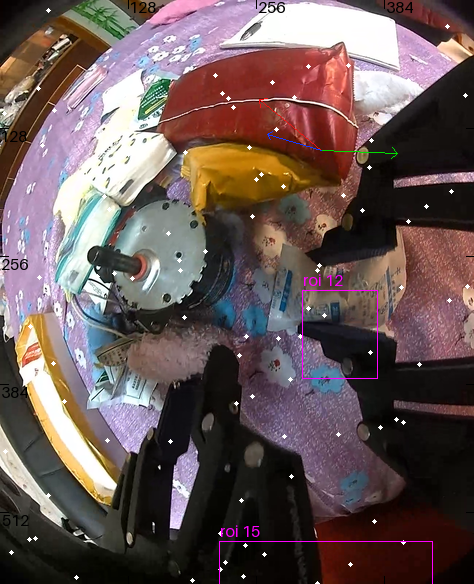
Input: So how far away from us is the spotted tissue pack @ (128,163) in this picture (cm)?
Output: roughly 11.0 cm
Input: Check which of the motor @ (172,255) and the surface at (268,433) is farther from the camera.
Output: the surface at (268,433)
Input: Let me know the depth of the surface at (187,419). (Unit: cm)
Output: roughly 10.4 cm
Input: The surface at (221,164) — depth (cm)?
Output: roughly 8.6 cm
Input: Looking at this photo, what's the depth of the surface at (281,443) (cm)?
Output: roughly 14.1 cm
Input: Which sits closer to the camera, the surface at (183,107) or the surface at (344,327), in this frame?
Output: the surface at (344,327)
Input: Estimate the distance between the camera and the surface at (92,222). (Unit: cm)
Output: roughly 8.9 cm
